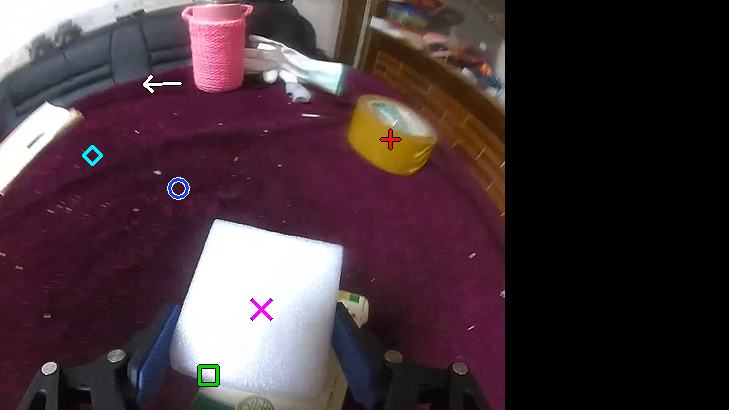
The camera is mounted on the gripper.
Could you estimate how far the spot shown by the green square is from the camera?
86 millimetres
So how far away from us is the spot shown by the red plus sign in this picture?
239 millimetres
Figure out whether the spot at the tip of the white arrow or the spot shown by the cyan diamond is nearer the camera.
The spot shown by the cyan diamond
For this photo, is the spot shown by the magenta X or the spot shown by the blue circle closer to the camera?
The spot shown by the magenta X
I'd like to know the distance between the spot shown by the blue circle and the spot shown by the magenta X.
160 millimetres
